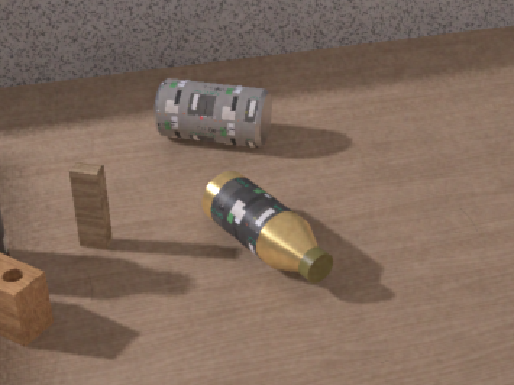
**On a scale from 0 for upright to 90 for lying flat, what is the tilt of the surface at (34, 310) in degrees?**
0 degrees.

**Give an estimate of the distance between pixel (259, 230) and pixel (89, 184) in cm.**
16.1 centimetres.

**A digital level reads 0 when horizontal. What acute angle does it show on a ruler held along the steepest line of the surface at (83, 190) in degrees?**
90 degrees.

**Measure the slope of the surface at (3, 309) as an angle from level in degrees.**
90 degrees.

